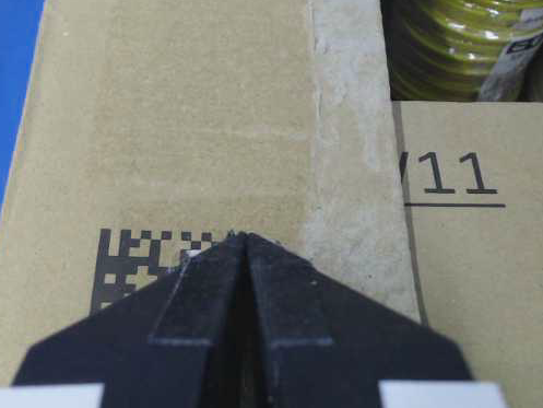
How distant is the spot at 81,383 from the barcode at pixel 136,266 (centimetres)? -> 7.9 centimetres.
Find the distance between the barcode at pixel 136,266 and the camera. Measure in centimetres. -> 16.2 centimetres.
Give the depth of the spot at 127,105 relative to the camera. Measure in centimetres. -> 18.9 centimetres.
Along the camera's depth axis, how much farther is the spot at 439,266 than the spot at 355,346 (centimetres)? -> 7.6 centimetres.
Please tell me whether the spot at 356,167 or the spot at 81,383 is farther from the camera. -> The spot at 356,167.
Which one's further back, the spot at 380,264 or the spot at 326,65? -> The spot at 326,65.
